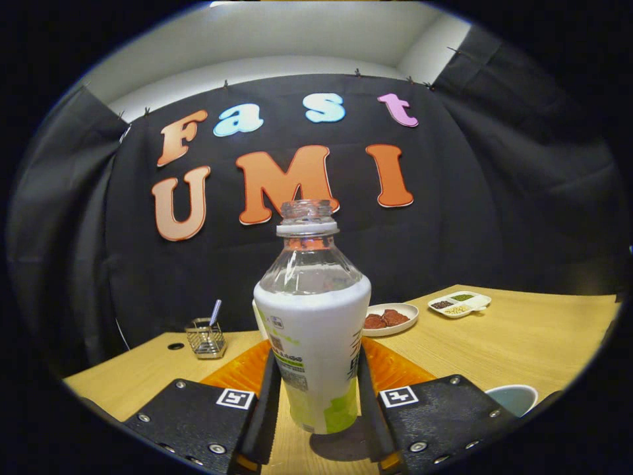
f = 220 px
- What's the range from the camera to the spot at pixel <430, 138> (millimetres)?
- That's 780 millimetres.
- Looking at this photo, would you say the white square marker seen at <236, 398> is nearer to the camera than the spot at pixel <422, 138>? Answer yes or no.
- yes
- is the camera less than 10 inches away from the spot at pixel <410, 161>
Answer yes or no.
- no
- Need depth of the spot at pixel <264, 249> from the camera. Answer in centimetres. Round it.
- Depth: 64 centimetres.
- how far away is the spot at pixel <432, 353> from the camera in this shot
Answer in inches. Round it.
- Roughly 11 inches.
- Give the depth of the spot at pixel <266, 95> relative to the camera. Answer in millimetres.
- Its depth is about 752 millimetres.
